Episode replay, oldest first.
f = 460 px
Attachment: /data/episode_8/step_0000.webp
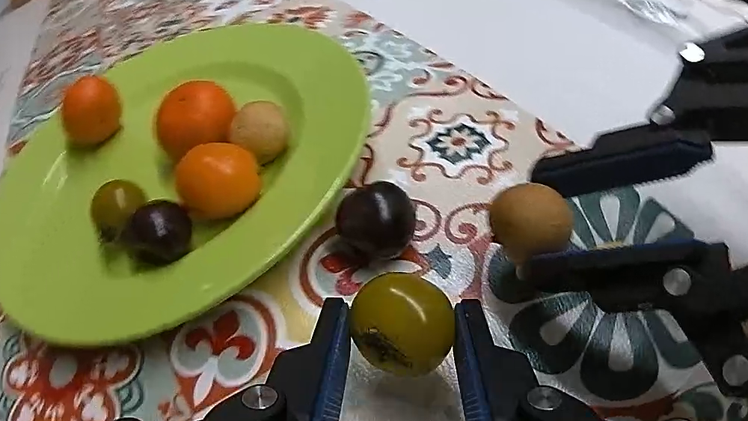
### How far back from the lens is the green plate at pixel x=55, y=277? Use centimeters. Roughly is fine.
16 cm

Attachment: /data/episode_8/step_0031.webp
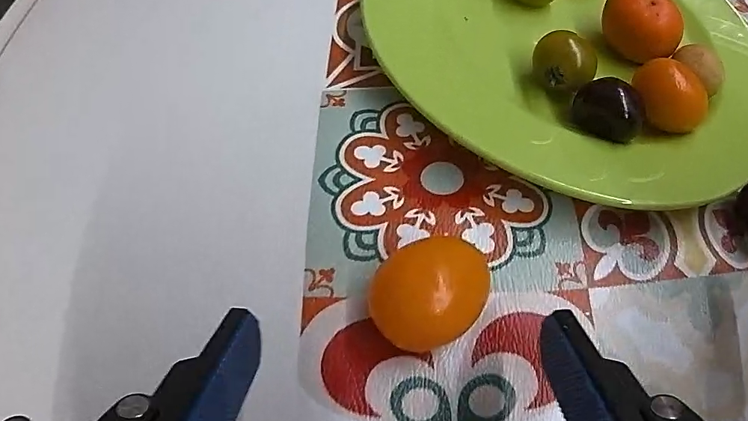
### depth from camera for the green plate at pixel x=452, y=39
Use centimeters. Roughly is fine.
20 cm

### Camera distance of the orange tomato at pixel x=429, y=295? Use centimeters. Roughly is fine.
13 cm

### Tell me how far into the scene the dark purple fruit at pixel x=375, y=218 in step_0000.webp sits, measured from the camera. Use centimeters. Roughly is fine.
16 cm

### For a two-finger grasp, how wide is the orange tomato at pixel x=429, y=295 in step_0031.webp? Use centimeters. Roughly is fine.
4 cm

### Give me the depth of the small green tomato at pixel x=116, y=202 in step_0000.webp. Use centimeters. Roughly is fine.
17 cm

